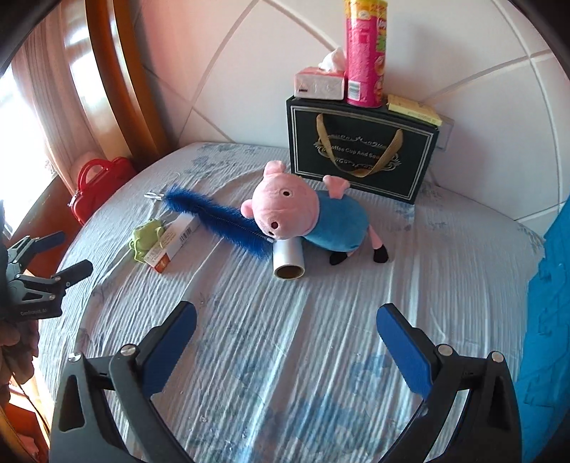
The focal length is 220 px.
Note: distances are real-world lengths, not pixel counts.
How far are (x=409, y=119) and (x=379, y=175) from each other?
13.2 centimetres

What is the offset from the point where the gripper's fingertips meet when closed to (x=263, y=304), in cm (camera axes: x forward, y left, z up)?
(18.1, 3.2, -5.6)

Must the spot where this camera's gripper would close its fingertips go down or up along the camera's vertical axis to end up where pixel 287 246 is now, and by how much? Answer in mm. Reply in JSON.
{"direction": "up", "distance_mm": 29}

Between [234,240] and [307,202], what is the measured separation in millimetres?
163

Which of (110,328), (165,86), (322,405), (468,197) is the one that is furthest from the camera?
(165,86)

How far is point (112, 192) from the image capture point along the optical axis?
0.596 meters

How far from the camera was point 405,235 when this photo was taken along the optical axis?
1.183ft

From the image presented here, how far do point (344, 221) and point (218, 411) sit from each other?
12.31 inches

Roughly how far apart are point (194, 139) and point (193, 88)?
0.203 m

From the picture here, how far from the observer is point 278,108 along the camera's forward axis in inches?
19.15

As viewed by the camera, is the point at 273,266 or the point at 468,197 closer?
the point at 273,266

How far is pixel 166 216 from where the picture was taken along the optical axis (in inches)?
17.14

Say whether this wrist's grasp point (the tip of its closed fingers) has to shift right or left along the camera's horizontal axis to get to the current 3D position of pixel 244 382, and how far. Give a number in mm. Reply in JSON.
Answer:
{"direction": "left", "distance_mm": 53}

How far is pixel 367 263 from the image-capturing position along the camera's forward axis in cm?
33.6

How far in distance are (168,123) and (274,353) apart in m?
0.825

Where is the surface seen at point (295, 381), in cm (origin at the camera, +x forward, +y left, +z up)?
(23.9, -1.4, -17.9)

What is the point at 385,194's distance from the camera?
417 millimetres

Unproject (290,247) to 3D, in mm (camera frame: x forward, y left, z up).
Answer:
(314, -10, -9)

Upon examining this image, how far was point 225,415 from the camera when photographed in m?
0.212

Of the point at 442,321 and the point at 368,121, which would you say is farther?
the point at 368,121

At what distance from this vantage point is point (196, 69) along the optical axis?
17.73 inches

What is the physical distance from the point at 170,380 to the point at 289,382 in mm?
173

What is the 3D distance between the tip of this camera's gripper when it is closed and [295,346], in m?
0.174

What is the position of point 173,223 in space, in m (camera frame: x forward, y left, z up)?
(0.396, 0.220, 0.036)

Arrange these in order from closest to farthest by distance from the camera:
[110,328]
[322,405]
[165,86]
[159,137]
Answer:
[322,405]
[110,328]
[165,86]
[159,137]

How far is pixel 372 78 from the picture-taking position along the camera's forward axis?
257 mm

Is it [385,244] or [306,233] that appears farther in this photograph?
[385,244]
